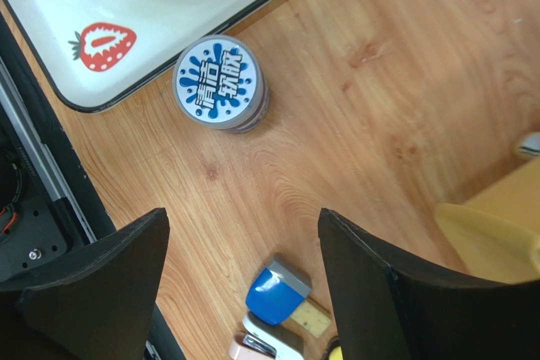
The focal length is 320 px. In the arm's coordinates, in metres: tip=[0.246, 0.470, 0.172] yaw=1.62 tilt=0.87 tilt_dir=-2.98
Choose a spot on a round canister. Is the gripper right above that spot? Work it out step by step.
Round canister: at (220, 86)
Where the gripper would land: (266, 194)
Gap right in the picture ≈ -0.026 m
Gap up in the picture ≈ 0.080 m
Picture right, in the arm's axes = (cos(yaw), sin(yaw)) = (cos(1.62), sin(1.62)) = (-0.049, 0.999)
Picture up, in the arm's axes = (-sin(yaw), cos(yaw)) = (-0.999, -0.049)
Move = gap right * picture right + gap up * picture up = -0.026 * (-0.049, 0.999) + 0.080 * (-0.999, -0.049) = (-0.079, -0.030) m
New position = tip + move = (0.246, 0.470) + (-0.079, -0.030) = (0.167, 0.440) m
Distance to move = sqrt((-0.079)^2 + (-0.030)^2) = 0.085 m
Lined up (within 0.02 m)? 0.085 >= 0.02, so no
